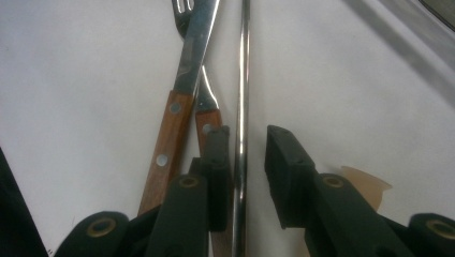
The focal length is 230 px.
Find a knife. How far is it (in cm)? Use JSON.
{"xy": [164, 165], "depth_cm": 11.9}
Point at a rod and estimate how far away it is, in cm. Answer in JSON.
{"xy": [240, 163], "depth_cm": 11.8}
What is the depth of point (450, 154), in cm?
10.8
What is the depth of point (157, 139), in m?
0.123
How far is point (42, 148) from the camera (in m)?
0.146
